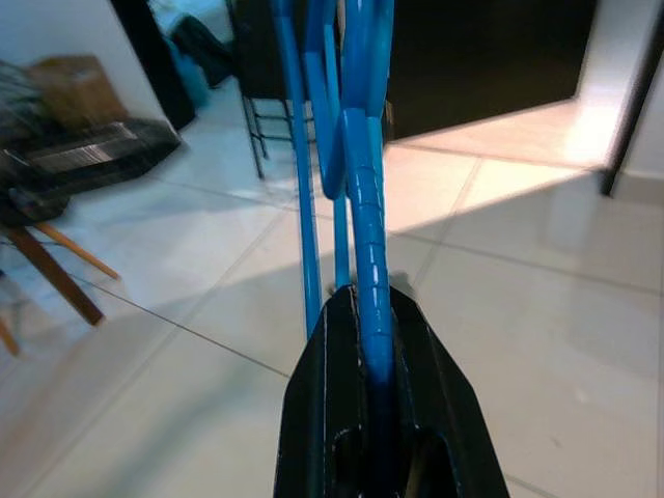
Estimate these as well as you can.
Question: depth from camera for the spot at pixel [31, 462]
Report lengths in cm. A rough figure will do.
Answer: 89 centimeters

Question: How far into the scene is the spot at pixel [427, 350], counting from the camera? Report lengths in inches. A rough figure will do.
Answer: 3 inches

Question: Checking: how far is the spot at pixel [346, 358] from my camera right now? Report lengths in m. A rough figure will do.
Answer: 0.07 meters

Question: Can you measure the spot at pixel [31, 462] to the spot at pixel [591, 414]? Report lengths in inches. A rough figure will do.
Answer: 45 inches

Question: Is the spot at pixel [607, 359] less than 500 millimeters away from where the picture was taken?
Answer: no

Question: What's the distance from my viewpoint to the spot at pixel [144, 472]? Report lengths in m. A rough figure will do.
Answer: 0.84 meters

